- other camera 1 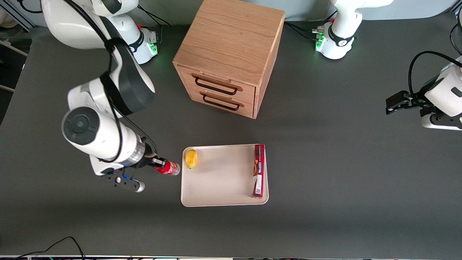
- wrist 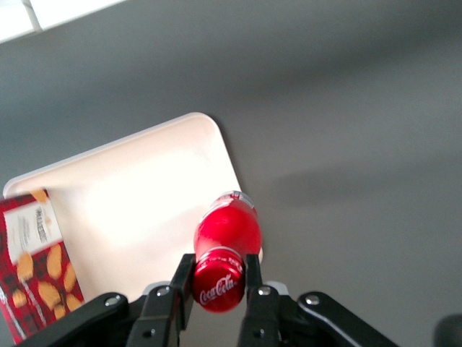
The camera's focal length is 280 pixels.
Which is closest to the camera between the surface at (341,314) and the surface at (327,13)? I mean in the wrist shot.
The surface at (341,314).

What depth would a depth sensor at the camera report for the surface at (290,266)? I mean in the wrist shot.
44.8 cm.

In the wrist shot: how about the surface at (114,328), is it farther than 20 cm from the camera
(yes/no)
No.

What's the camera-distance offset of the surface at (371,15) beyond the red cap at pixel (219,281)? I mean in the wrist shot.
26.4 cm.

